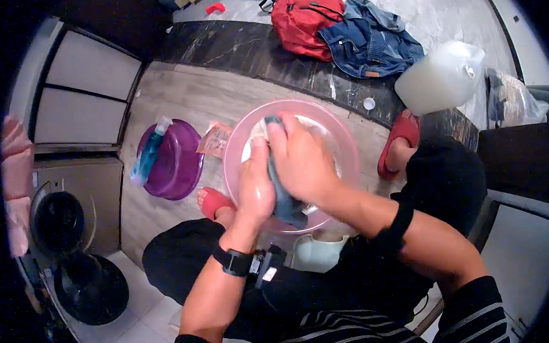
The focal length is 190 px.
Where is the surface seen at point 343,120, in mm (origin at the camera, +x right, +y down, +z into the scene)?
(230, -174, 582)

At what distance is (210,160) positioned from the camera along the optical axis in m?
0.682

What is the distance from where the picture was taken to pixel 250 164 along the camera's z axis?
23.0 cm

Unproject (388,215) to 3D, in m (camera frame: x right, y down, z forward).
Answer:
(0.122, 0.046, 0.171)

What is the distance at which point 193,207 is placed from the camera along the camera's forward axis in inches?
28.49

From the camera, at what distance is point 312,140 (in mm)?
219

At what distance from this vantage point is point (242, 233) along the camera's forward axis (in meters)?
0.225

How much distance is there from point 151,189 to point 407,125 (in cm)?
100.6

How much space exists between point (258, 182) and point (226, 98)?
595mm

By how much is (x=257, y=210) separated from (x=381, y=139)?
541 mm

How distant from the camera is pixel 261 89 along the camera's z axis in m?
0.647

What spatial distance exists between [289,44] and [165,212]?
2.733ft

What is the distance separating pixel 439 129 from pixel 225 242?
77.5 centimetres

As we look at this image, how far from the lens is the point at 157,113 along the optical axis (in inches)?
29.84

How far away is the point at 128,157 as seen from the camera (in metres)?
0.763

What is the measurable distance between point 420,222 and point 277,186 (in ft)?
0.596

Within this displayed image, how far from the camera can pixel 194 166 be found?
0.670 metres

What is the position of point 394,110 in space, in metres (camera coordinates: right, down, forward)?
(0.412, -0.215, 0.526)
